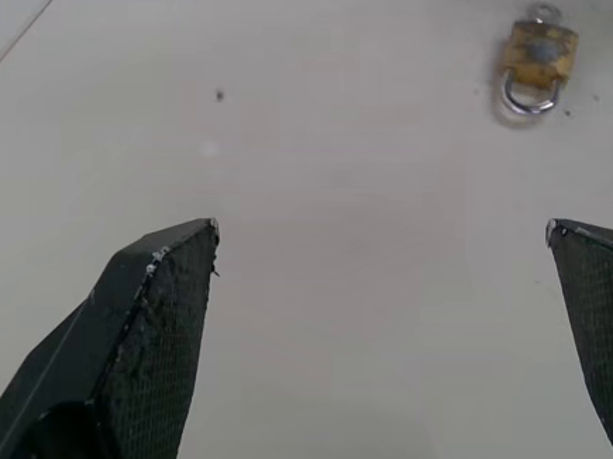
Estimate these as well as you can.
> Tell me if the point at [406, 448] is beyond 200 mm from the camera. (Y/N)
N
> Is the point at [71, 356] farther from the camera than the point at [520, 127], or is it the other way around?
point at [520, 127]
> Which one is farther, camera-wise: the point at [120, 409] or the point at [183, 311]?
point at [183, 311]
